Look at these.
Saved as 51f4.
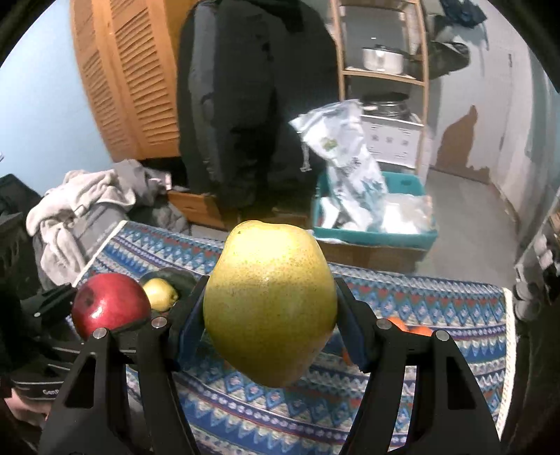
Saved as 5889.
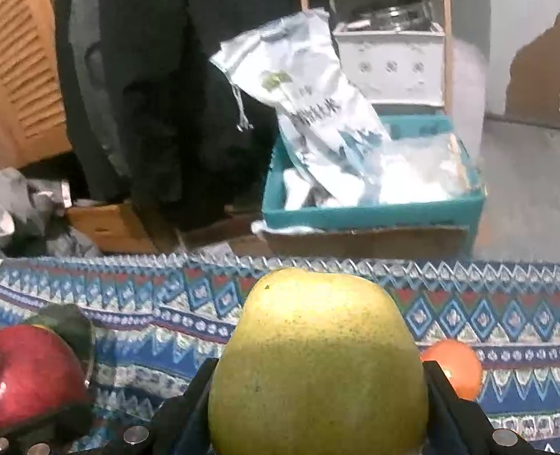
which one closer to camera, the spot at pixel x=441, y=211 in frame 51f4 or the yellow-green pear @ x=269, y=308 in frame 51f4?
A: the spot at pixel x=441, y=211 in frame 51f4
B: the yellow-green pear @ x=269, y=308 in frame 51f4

B

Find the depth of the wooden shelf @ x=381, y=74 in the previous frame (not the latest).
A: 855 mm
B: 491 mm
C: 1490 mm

B

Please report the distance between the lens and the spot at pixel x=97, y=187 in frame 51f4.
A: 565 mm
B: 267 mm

A

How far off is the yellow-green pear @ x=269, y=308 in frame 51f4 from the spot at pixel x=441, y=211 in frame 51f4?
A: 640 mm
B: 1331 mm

B

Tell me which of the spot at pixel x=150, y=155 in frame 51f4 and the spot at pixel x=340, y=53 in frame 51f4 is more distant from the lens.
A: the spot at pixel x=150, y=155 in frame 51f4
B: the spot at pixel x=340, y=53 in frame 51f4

A

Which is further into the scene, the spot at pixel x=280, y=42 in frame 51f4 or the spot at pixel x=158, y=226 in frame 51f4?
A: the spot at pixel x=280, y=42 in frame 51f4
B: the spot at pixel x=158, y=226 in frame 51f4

B

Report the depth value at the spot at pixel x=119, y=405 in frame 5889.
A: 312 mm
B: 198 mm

A

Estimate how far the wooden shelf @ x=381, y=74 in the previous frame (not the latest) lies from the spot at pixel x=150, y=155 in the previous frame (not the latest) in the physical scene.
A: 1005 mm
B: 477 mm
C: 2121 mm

A

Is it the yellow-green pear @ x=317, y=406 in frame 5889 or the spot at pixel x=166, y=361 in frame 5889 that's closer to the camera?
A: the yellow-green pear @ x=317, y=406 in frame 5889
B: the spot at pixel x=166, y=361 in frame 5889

A

